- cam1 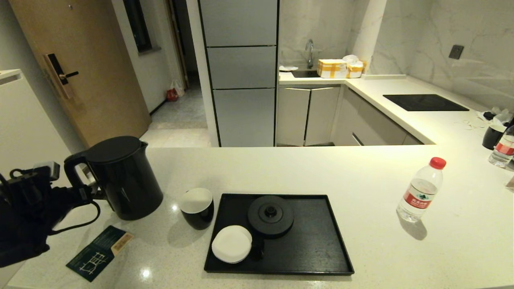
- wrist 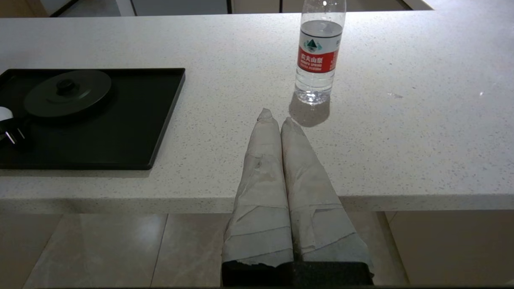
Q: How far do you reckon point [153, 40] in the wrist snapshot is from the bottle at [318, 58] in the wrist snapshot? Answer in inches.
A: About 17.1 inches.
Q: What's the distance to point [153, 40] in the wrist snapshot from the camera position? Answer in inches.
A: About 25.5 inches.
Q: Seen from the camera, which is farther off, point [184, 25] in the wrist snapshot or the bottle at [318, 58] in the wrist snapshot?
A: Point [184, 25] in the wrist snapshot.
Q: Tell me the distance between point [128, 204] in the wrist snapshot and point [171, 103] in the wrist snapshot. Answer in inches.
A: About 7.0 inches.
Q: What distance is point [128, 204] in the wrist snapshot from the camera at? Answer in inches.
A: About 13.6 inches.
